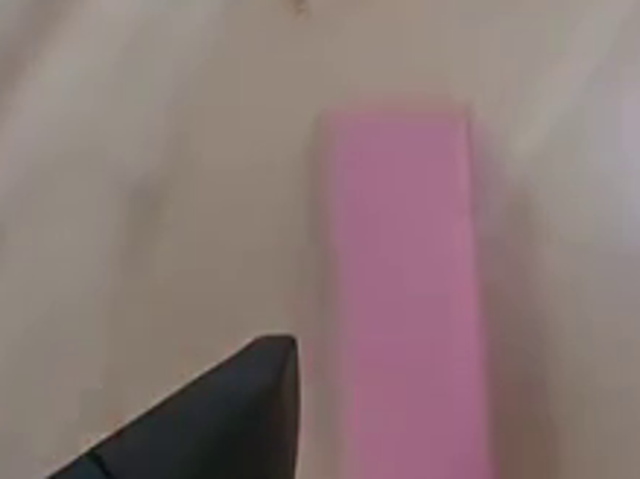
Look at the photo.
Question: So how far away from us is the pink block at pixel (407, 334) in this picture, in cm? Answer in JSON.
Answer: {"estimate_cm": 15.9}

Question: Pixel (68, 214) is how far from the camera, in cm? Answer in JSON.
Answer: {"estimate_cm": 17.5}

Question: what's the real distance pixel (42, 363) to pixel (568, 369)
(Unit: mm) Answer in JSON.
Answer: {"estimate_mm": 93}

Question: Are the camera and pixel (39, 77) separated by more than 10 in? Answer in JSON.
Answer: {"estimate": false}

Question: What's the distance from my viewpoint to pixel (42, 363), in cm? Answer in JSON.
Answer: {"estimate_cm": 17.2}

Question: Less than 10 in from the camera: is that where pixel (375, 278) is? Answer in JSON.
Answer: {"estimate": true}

